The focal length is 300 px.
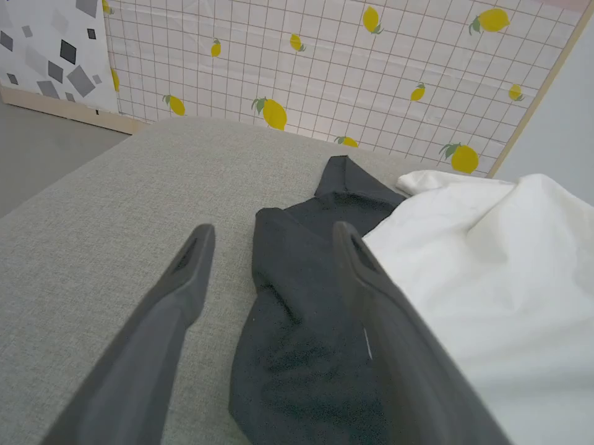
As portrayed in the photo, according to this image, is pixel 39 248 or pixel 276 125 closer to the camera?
pixel 39 248

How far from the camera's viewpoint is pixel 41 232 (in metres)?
0.22

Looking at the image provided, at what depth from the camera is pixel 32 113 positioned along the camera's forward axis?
104.5cm

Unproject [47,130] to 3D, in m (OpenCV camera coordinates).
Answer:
(-0.908, -0.339, 0.978)

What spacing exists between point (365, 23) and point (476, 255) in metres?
0.73

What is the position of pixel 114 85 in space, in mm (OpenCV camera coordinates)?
(-621, -471, 942)

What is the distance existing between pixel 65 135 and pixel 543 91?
4.798 ft

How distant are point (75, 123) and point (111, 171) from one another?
1033 millimetres

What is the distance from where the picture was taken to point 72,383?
148 millimetres

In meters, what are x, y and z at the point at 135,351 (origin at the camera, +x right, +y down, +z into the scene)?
(-0.033, 0.027, 0.059)

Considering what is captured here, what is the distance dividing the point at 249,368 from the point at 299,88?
0.86 metres

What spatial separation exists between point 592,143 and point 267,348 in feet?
4.29

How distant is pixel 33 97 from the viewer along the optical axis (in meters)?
1.01

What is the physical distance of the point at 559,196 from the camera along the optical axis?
1.030 ft

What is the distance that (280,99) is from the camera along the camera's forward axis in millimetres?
905

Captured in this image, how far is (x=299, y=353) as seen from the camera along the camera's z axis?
167 mm

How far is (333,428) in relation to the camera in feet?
0.50

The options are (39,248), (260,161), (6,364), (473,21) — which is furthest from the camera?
(473,21)

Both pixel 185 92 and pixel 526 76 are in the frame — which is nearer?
pixel 526 76

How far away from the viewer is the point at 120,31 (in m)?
0.83

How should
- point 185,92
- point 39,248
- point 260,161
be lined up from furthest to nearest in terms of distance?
point 185,92 > point 260,161 > point 39,248

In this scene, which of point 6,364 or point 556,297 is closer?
point 6,364

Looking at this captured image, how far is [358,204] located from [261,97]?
72.8 cm
